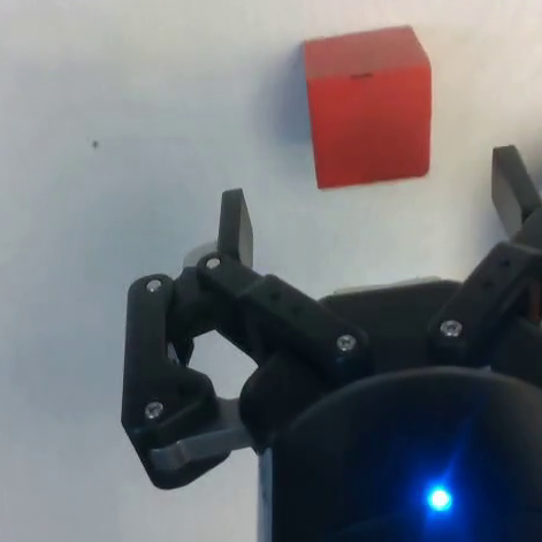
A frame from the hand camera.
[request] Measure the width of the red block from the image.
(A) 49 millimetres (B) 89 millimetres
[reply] A
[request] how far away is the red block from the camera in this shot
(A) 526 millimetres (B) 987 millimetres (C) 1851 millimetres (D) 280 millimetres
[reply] D
